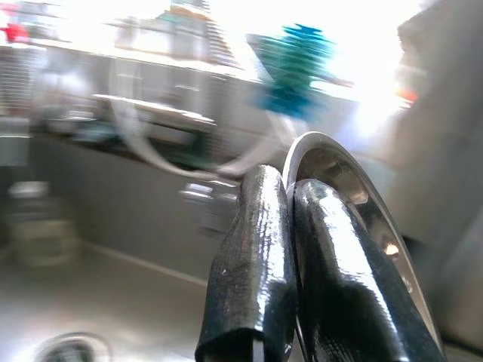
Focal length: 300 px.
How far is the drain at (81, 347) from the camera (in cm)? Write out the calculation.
Physical size ≈ 9.1 cm
Endpoints: (44, 347), (107, 347)
Size in the image = 107 - 44 = 63 px
Distance from the camera = focal length * physical size / size in the image = 300 * 9.1 / 63 = 43.3 cm
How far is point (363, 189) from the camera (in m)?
0.185
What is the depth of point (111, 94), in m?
0.470
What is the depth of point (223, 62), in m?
0.443
